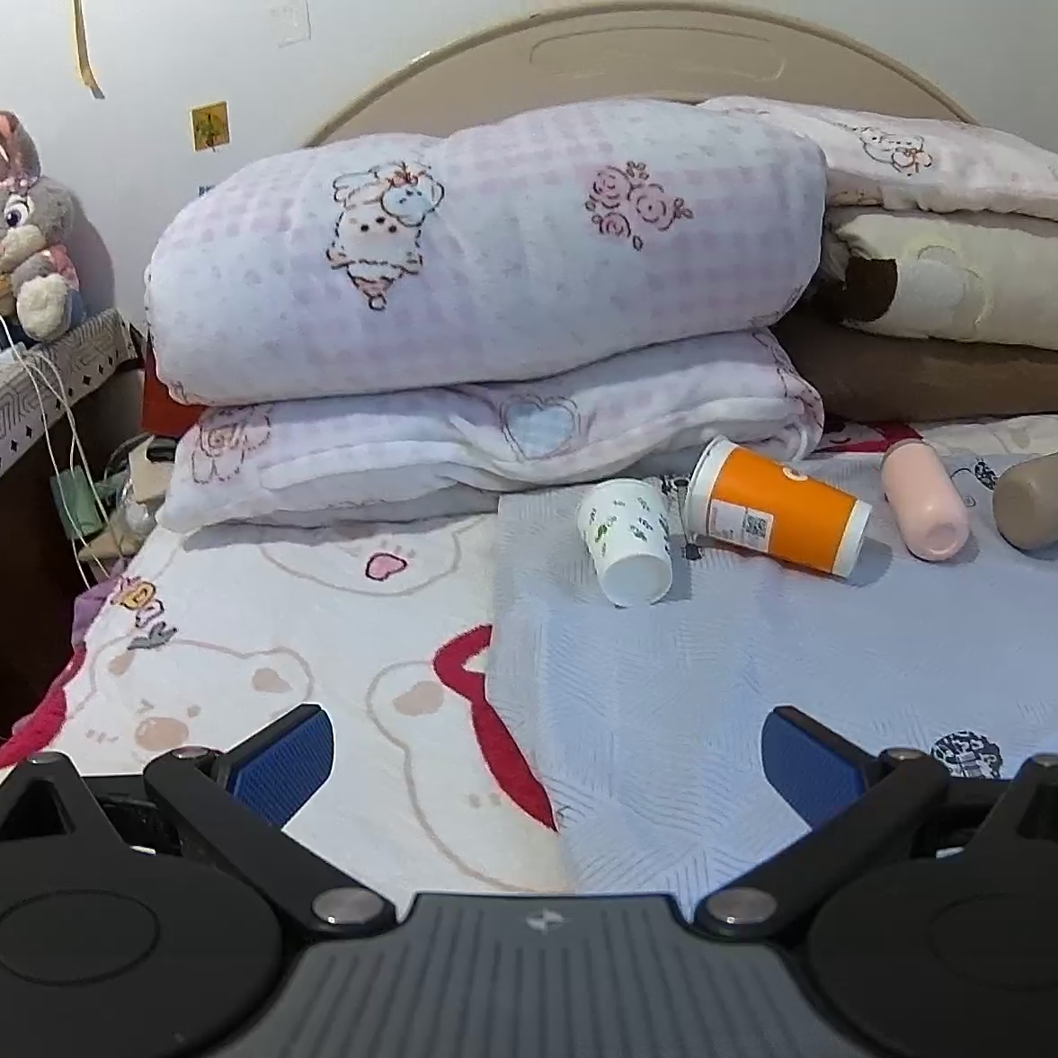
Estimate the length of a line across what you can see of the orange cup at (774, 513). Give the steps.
Real size ~ 6.9 cm
Opposite edges: (763, 553), (788, 466)
Size in pixels = sqrt((788 - 763)**2 + (553 - 466)**2) = 91 px
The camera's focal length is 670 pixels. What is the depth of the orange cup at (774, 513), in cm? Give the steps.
Depth = focal length * real size / size in pixels = 670 * 6.9 / 91 = 50.8 cm
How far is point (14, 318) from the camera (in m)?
0.87
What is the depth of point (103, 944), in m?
0.05
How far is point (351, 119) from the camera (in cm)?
86.5
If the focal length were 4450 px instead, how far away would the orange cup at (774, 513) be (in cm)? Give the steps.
Depth = focal length * real size / size in pixels = 4450 * 6.9 / 91 = 337.4 cm
